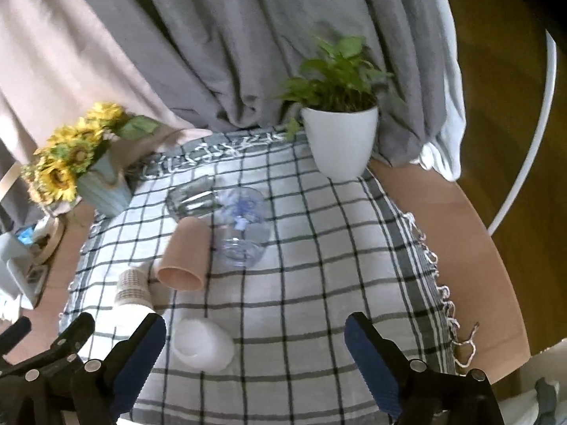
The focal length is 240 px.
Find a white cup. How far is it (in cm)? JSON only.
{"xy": [201, 344], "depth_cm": 25.3}
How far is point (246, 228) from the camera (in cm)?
34.9
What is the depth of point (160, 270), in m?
0.347
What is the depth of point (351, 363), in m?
0.264
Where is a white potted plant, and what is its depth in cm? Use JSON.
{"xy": [333, 88], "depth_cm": 33.5}
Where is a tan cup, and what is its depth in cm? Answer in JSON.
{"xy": [179, 253], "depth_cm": 34.4}
